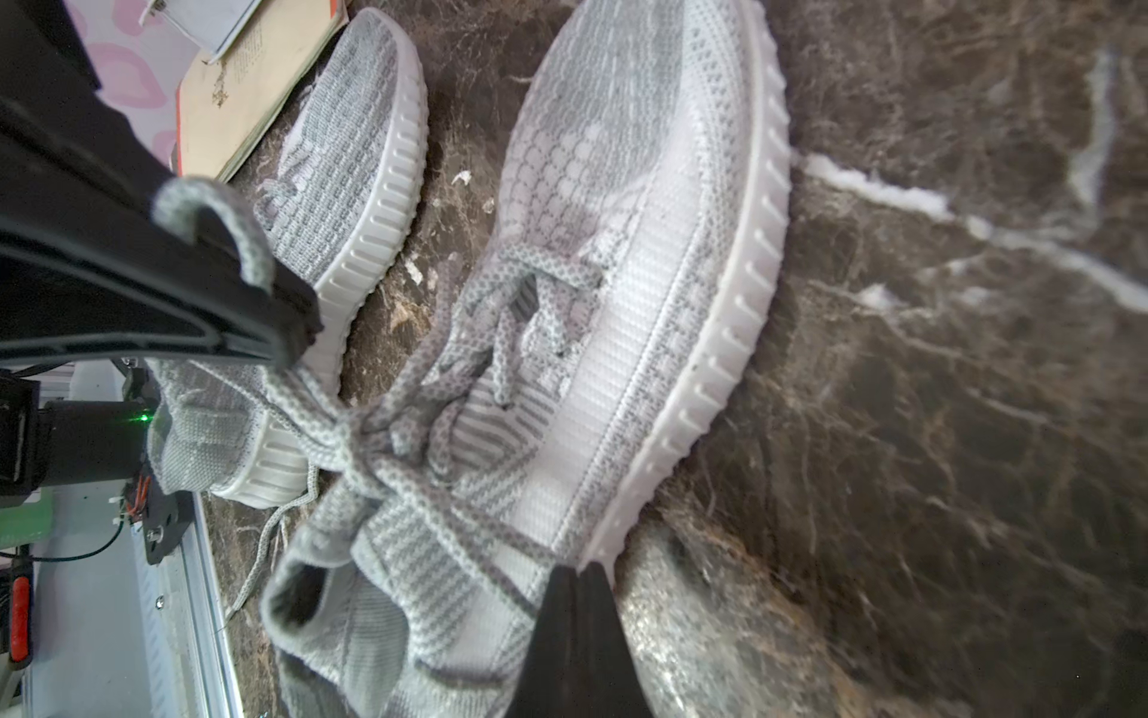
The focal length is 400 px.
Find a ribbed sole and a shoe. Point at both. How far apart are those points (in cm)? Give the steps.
Ribbed sole: at (727, 340), depth ≈ 10.6 cm
Shoe: at (564, 382), depth ≈ 10.7 cm
Difference across the image ≈ 4.4 cm
Depth difference = 10.7 - 10.6 = 0.1 cm
Total distance = √(difference across the image² + depth difference²) = √(4.4² + 0.1²) = 4.4 cm
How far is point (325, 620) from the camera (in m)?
0.105
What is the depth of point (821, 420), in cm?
11.3
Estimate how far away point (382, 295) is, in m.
0.221
